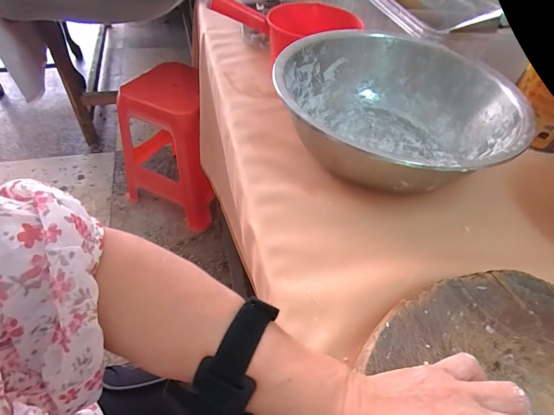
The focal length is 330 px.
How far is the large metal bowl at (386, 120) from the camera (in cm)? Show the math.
Endpoints: (274, 89), (534, 126)
Physical size ~ 39.4 cm
Apparent size = sqrt((534 - 274)**2 + (126 - 89)**2) = 263 px
Depth = focal length * physical size / apparent size = 330 * 39.4 / 263 = 49.4 cm
